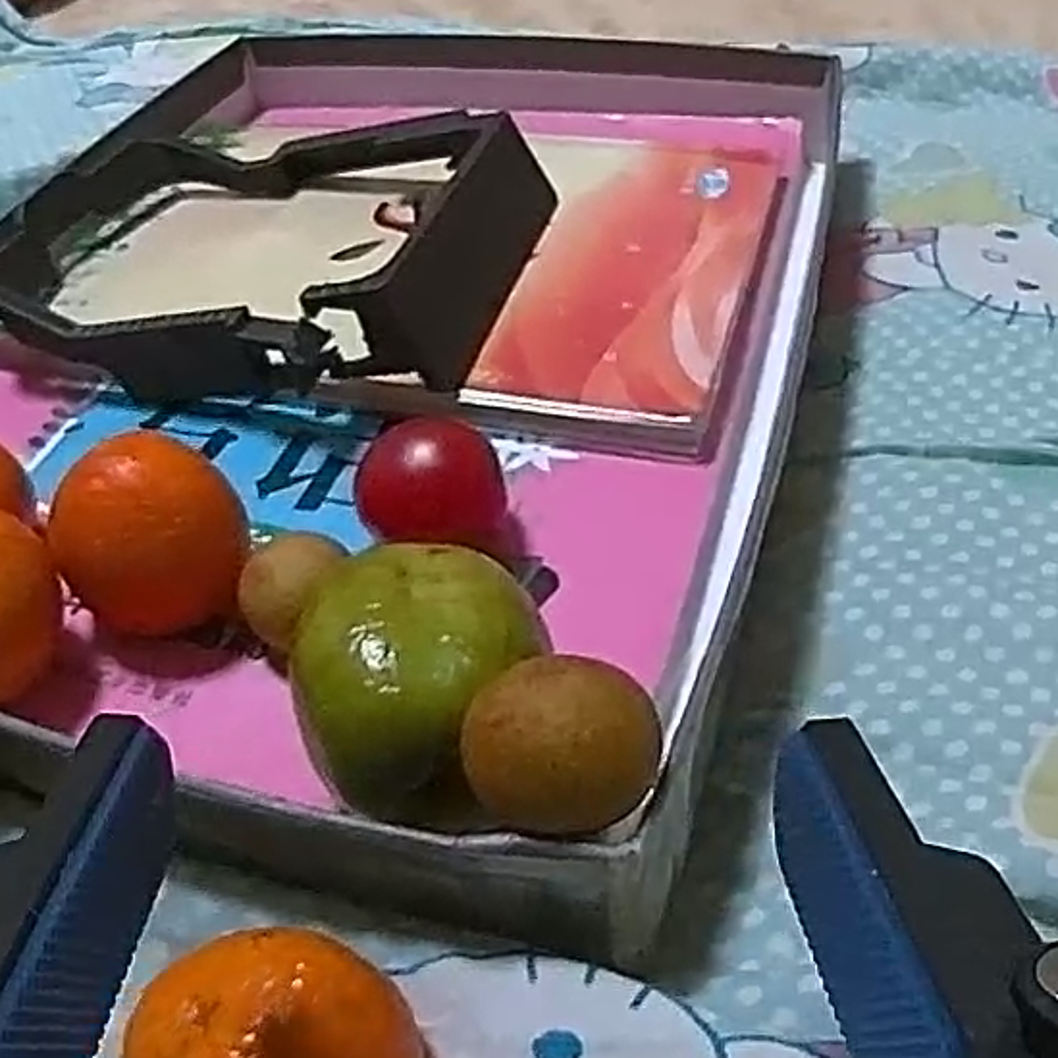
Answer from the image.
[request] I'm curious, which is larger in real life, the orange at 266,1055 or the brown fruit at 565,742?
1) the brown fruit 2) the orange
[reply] 2) the orange
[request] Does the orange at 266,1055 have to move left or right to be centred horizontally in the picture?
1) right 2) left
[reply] 1) right
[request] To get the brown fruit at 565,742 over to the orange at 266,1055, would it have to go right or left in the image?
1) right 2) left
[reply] 2) left
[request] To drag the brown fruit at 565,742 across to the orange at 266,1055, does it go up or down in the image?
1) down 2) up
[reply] 1) down
